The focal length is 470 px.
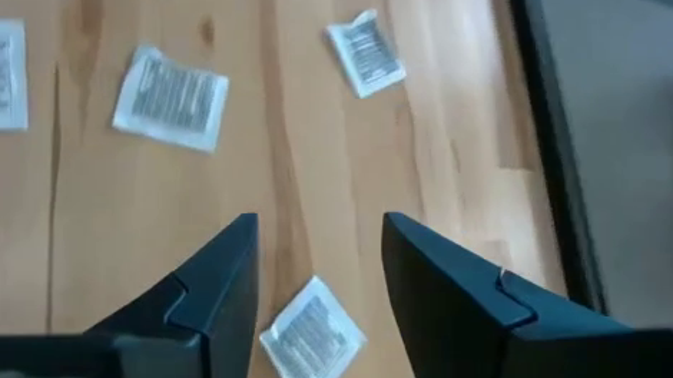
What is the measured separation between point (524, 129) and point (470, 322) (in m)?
0.361

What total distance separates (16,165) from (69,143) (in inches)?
1.04

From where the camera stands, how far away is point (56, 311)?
0.211 m

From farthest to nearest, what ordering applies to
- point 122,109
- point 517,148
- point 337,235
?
point 517,148
point 337,235
point 122,109

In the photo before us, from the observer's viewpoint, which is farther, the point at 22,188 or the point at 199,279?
the point at 22,188

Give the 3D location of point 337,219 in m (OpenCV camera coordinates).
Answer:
(0.000, 0.019, 0.296)

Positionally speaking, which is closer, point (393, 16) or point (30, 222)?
point (30, 222)

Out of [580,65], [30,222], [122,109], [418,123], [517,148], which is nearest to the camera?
[30,222]

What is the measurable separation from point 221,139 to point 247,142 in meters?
0.016

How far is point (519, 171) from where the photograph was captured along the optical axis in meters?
0.387

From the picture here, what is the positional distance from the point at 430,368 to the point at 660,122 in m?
2.530

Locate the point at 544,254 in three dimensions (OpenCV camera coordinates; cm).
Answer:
(16.0, 5.0, 38.3)

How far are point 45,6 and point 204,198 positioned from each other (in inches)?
5.31

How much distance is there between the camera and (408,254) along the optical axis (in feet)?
0.304

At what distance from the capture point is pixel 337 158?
305mm

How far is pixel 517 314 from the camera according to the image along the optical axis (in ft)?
0.221

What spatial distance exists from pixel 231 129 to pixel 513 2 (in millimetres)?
297

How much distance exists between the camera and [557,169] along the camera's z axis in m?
0.394

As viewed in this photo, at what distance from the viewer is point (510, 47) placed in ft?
1.355

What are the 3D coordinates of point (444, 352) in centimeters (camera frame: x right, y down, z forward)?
(1.8, 2.7, 8.1)

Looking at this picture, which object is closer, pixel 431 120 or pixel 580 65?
pixel 431 120

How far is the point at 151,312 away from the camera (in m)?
0.061

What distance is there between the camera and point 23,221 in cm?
21.0
